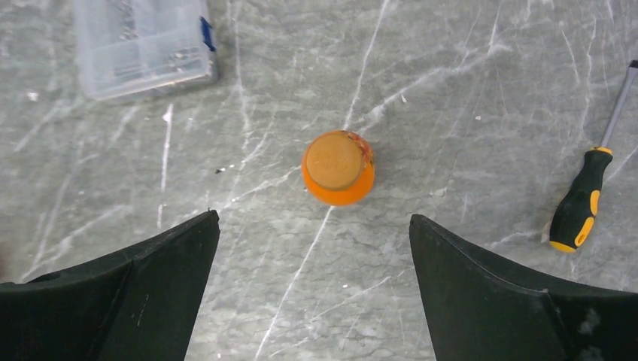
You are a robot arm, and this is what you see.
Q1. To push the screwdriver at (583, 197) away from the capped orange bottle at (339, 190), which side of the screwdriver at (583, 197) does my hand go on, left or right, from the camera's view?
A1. left

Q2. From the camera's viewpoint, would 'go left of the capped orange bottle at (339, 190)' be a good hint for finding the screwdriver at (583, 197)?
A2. no

